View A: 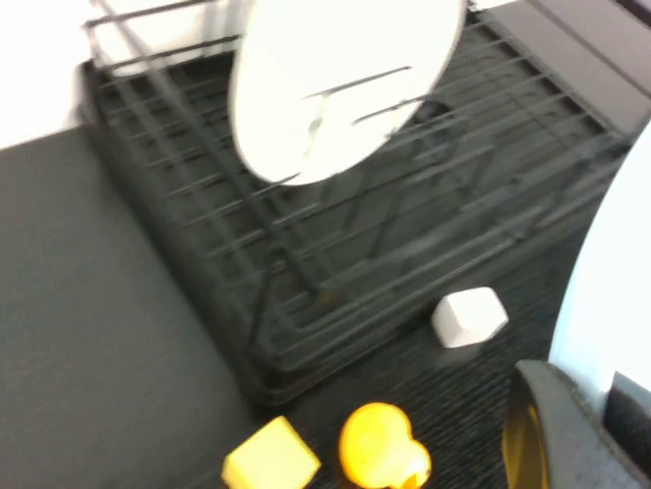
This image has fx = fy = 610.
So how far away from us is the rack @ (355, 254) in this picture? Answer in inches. Approximately 18.8 in
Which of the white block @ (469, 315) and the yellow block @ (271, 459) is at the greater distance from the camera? The white block
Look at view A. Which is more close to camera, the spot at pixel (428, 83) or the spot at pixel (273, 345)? The spot at pixel (273, 345)
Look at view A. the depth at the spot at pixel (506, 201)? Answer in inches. Approximately 21.6 in
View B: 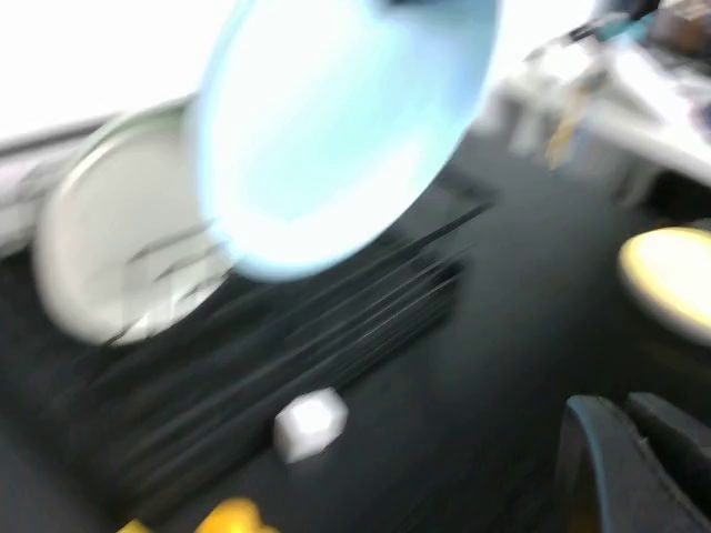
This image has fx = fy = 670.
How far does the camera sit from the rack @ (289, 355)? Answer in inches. Approximately 22.4 in
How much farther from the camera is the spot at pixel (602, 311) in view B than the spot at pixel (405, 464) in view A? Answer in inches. 13.8 in
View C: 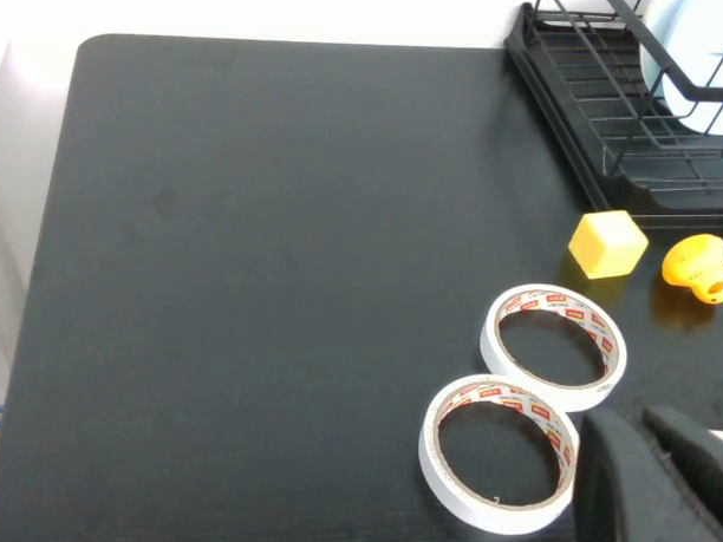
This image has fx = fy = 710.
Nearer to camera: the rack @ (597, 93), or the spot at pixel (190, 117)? The spot at pixel (190, 117)
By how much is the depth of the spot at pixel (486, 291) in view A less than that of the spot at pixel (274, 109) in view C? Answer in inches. 7.4 in
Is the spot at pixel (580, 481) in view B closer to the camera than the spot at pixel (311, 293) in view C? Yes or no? Yes
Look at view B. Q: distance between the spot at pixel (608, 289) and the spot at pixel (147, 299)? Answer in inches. Approximately 19.3 in
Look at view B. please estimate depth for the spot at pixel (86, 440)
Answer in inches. Approximately 18.8 in
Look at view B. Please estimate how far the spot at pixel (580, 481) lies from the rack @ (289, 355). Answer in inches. Approximately 18.8 in
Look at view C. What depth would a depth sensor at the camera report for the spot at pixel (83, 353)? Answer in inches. Approximately 17.0 in
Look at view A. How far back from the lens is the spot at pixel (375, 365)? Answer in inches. Approximately 16.8 in
